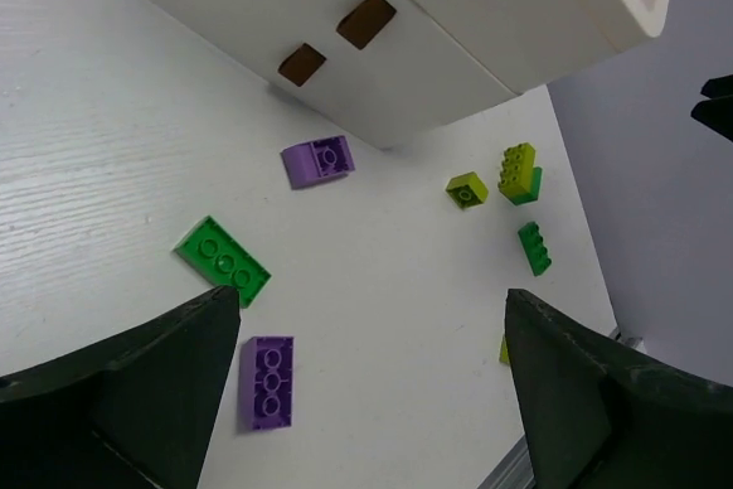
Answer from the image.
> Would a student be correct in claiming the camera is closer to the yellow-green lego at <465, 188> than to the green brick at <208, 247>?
No
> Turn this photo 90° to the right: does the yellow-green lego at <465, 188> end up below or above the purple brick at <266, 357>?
Below
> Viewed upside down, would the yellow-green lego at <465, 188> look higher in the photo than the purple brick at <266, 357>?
No
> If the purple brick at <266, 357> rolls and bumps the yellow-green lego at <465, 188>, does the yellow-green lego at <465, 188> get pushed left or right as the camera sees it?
Right
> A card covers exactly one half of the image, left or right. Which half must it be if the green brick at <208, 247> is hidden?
Left
